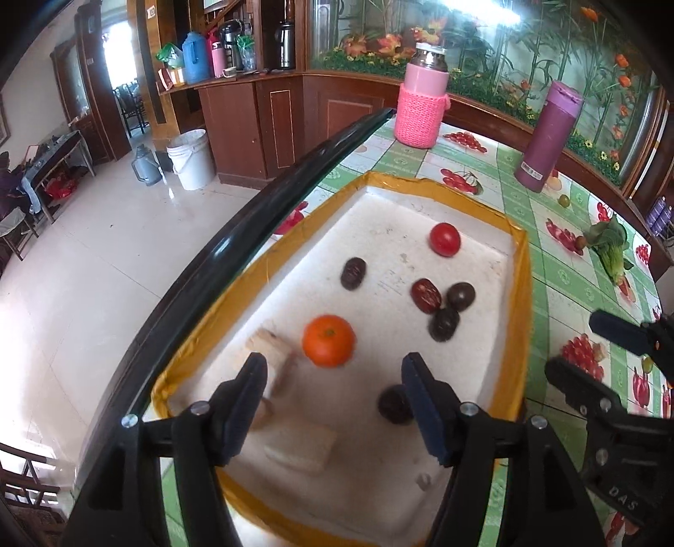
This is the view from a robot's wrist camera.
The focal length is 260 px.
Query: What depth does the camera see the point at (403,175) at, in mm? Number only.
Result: 314
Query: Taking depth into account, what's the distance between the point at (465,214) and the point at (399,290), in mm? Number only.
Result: 114
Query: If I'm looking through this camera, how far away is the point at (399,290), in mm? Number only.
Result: 210
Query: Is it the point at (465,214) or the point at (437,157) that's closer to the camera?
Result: point at (465,214)
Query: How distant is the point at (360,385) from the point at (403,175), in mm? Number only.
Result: 274
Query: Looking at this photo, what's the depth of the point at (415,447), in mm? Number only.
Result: 140
